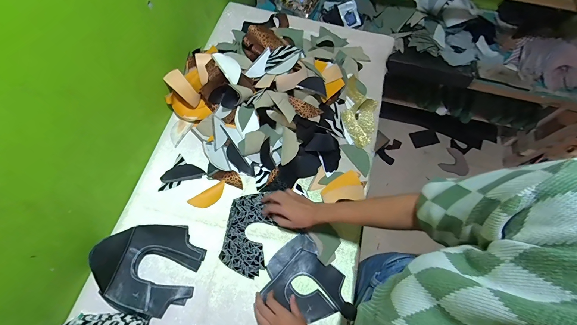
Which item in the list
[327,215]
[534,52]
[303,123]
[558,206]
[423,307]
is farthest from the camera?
[534,52]

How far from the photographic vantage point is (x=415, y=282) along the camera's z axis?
10.78 inches

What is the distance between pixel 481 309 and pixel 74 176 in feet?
2.082

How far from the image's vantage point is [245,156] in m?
0.722

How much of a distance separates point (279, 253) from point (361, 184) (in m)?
0.285

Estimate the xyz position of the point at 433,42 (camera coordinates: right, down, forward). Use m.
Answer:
(0.579, -0.480, 1.053)

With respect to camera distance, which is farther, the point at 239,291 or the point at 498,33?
the point at 498,33

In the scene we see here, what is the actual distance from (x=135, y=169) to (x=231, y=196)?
0.251 meters

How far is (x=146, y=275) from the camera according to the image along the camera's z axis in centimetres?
60.7

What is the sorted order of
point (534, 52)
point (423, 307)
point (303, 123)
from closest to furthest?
point (423, 307), point (303, 123), point (534, 52)

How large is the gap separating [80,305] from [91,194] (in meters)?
0.251

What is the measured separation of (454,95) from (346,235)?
104.5 cm

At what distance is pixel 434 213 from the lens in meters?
0.369

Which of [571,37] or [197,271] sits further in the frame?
[571,37]

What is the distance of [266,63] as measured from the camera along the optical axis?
73.7 cm

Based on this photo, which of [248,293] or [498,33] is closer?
[248,293]

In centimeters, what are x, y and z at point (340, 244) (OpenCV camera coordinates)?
(12.7, 20.2, 65.1)

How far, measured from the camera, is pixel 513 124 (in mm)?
1358

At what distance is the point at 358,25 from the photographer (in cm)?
103.3

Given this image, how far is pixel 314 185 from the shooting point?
0.717m

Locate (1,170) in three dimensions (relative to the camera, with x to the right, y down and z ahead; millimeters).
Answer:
(-415, 12, 382)

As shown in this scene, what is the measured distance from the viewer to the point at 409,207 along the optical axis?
0.454 metres

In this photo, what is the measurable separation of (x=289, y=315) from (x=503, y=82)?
1.116m
